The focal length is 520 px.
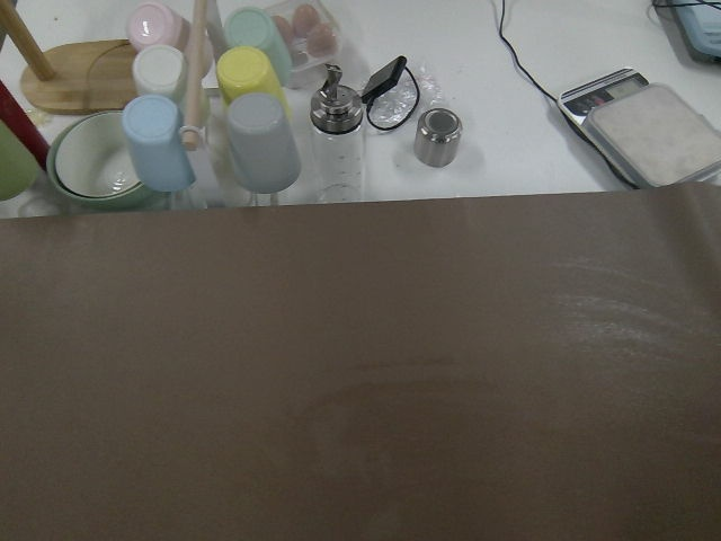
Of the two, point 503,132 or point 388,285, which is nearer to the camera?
point 388,285

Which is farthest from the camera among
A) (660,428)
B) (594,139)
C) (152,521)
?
(594,139)

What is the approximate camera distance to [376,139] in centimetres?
70.4

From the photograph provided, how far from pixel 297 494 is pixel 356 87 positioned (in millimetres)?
556

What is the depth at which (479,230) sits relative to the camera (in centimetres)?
52.1

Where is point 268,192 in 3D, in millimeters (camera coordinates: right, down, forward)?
(-99, -87, 559)

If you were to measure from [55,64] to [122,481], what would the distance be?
61.4 centimetres

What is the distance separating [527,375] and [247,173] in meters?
0.33

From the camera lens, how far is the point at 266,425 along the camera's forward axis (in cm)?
43.1

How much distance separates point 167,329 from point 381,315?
0.19m

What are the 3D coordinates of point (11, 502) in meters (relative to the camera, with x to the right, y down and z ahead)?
(-0.268, 0.175, 0.399)

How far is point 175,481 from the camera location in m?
0.41

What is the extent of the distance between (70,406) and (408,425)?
28.0 cm

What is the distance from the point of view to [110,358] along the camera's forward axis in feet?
1.48

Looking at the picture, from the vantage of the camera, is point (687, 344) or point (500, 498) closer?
point (500, 498)

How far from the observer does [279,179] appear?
21.58 inches

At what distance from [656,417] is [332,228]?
1.089ft

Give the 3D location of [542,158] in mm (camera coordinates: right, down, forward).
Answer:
(241, -153, 698)

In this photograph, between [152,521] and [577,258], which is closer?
[152,521]

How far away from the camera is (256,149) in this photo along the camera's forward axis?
0.51 m

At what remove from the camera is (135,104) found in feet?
1.65

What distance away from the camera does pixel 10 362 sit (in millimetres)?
449

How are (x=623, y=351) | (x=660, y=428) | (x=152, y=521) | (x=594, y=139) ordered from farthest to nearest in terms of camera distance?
(x=594, y=139)
(x=623, y=351)
(x=660, y=428)
(x=152, y=521)
